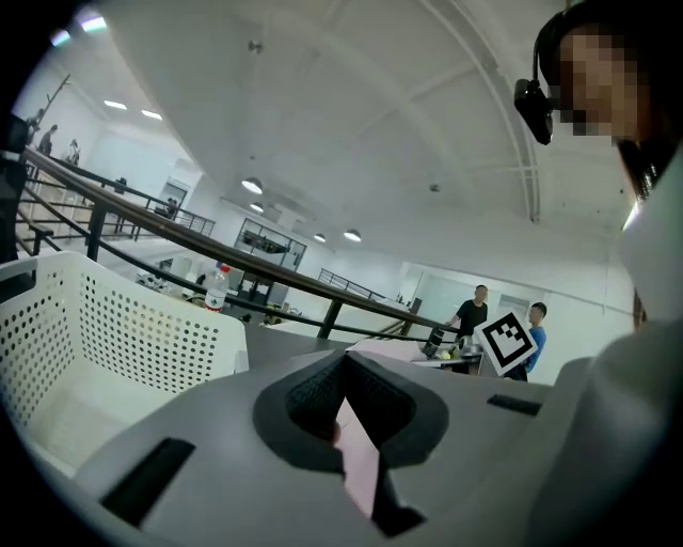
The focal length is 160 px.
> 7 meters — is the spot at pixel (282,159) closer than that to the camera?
yes
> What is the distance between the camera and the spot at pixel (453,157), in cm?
220
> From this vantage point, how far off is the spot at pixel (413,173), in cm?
299
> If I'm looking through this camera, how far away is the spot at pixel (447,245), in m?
3.54
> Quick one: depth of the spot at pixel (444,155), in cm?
225
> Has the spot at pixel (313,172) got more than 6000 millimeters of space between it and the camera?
no
